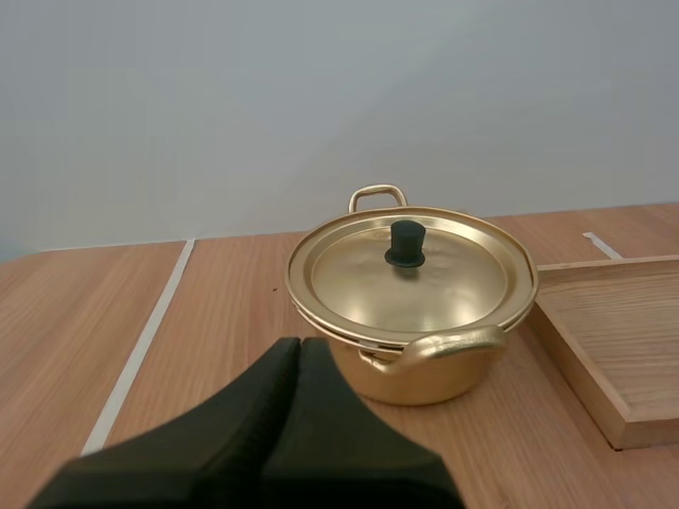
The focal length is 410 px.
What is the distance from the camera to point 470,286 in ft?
0.855

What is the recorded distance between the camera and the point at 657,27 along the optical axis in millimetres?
404

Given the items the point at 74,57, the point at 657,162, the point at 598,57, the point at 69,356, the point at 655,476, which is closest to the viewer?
the point at 655,476

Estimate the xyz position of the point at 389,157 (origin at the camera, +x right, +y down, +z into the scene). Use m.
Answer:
(0.047, -0.106, 0.455)

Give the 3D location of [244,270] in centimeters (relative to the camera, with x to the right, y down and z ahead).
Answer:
(-10.5, 1.8, 42.3)

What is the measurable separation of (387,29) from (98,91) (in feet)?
0.934

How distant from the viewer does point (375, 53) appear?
39.8 cm

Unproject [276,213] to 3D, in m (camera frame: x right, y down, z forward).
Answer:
(-0.082, -0.046, 0.479)

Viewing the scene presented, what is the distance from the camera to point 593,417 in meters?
0.253

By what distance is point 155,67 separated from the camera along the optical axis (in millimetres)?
388

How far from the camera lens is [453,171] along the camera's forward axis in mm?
469

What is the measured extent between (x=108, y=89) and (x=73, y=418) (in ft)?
0.981

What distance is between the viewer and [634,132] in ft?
1.509

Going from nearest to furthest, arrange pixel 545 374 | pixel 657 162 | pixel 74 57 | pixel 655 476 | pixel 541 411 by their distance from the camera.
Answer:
pixel 655 476 < pixel 541 411 < pixel 545 374 < pixel 74 57 < pixel 657 162

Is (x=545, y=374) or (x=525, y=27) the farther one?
(x=525, y=27)

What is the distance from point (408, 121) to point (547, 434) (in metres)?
0.317

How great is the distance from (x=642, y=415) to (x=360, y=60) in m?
0.361

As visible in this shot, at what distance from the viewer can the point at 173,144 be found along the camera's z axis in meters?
0.428

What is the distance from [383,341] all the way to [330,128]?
0.922 ft

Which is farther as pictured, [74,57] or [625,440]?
[74,57]

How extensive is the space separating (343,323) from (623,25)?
0.414 metres

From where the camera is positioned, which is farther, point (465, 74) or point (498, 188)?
point (498, 188)

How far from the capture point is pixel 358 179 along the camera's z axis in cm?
46.6
